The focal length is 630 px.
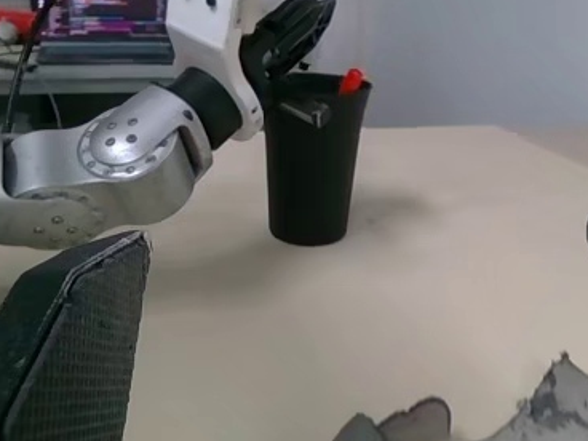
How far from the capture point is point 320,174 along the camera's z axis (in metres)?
0.447

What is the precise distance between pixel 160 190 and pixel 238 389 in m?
0.115

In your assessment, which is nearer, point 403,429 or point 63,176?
point 403,429

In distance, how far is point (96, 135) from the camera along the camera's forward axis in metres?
0.341

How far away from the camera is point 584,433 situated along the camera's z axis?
0.878ft

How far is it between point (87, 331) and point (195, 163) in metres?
0.295

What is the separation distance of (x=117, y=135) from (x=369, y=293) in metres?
0.183

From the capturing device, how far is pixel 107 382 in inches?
3.19

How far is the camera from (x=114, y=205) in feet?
1.123

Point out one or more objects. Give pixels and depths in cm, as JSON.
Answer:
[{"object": "red marker", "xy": [352, 80], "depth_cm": 42.2}, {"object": "cup", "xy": [317, 157], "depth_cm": 43.9}]

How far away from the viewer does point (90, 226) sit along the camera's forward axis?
13.63 inches

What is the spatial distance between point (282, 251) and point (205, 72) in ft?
0.491

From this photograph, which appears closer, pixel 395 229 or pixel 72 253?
pixel 72 253

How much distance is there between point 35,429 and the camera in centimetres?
6.2

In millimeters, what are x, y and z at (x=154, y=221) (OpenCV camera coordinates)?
(-79, 0, 359)

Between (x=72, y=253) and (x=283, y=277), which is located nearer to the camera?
(x=72, y=253)

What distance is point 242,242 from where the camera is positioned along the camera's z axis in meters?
0.471

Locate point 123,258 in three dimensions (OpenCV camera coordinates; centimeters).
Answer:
(-2.4, 0.5, 9.0)
